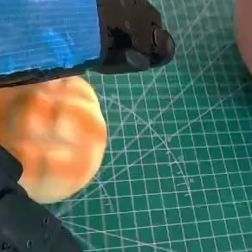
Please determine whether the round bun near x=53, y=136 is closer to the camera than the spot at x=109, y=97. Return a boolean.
True

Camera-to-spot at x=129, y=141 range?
~22.4 cm

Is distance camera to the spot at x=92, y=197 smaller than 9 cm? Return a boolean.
False

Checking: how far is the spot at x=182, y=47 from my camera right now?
~26.4 cm

